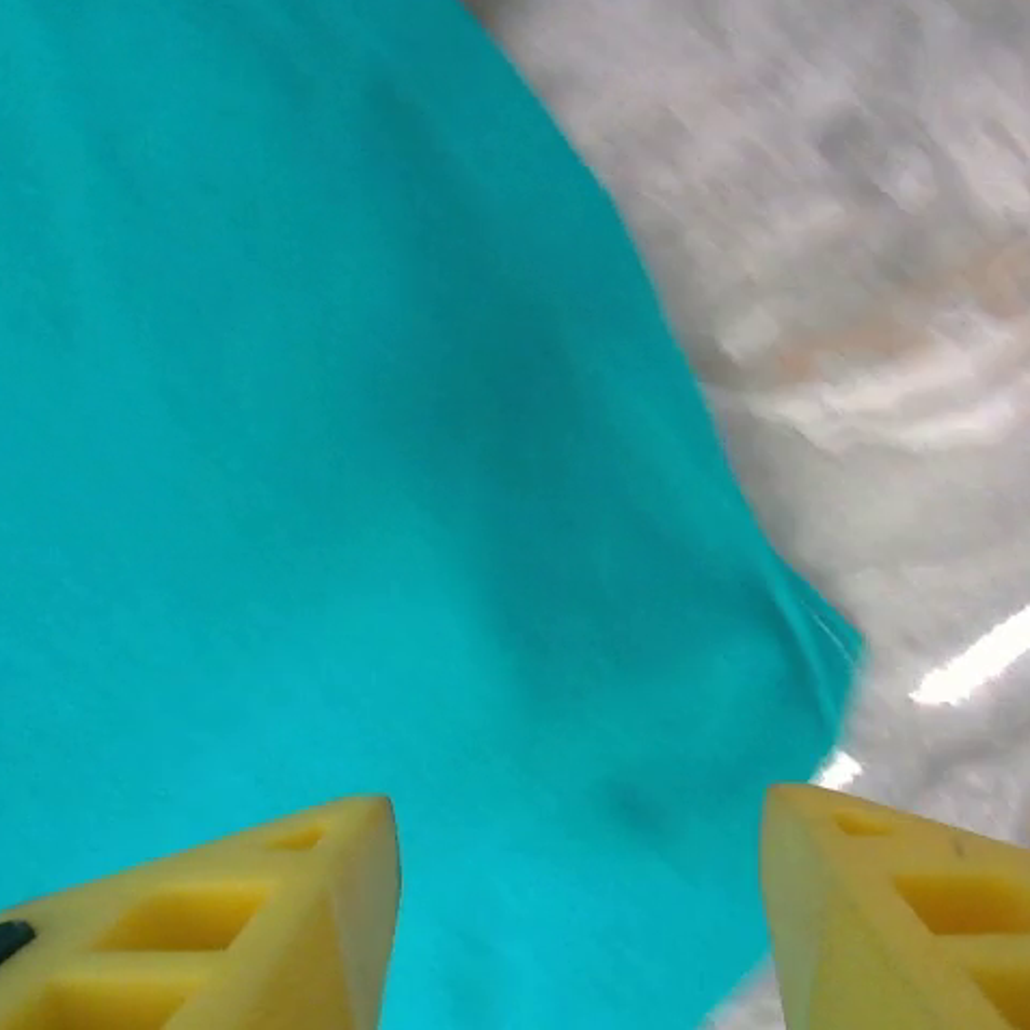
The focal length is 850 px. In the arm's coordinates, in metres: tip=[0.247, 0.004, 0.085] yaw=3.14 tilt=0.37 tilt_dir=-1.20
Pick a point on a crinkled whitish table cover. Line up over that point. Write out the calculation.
Crinkled whitish table cover: pixel (914, 253)
Spot straight below the gripper: (628, 658)
Gap right in the picture ≈ 0.052 m
Gap up in the picture ≈ 0.074 m
Picture right, in the arm's axes = (cos(yaw), sin(yaw)) = (cos(3.14), sin(3.14)) = (-1.000, 0.002)
Picture up, in the arm's axes = (-sin(yaw), cos(yaw)) = (-0.002, -1.000)
Move = gap right × picture right + gap up × picture up = 0.052 × (-1.000, 0.002) + 0.074 × (-0.002, -1.000) = (-0.052, -0.074) m
Target = tip + move = (0.247, 0.004) + (-0.052, -0.074) = (0.195, -0.070) m
Distance to move = √((-0.052)² + (-0.074)²) = 0.090 m
Already lined up (within 0.02 m)? 0.090 ≥ 0.02, so no
